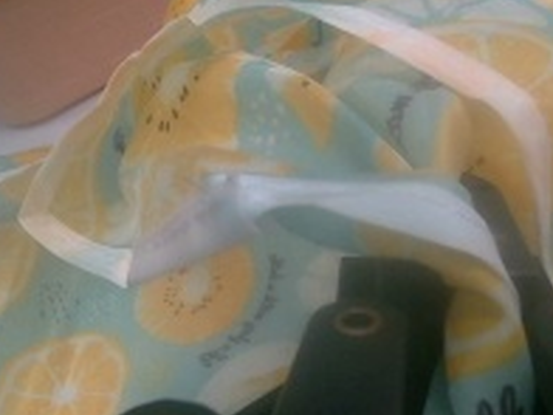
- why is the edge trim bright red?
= It's not red, it's whitish.
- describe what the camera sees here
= A crumpled teal fabric item with yellow fruit prints and pale edging fills most of the view, with dark gripper parts at the lower right.
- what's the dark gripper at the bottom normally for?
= grasping and moving objects
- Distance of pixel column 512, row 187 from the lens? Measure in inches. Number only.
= 3.6
